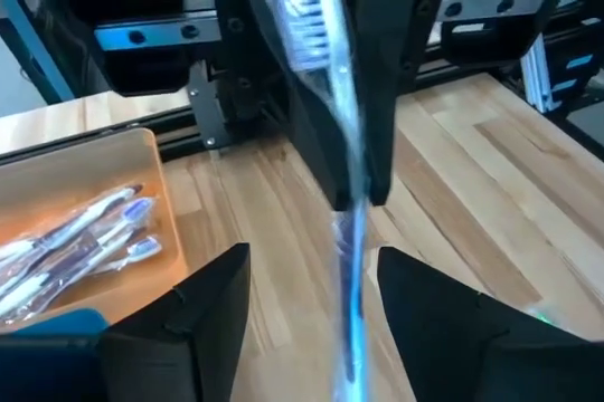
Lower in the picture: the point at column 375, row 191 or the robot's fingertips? the robot's fingertips
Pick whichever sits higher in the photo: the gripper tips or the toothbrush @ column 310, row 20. the toothbrush @ column 310, row 20
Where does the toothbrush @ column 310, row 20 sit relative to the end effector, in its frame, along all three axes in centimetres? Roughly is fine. left 0 cm, then up 7 cm, then forward 1 cm
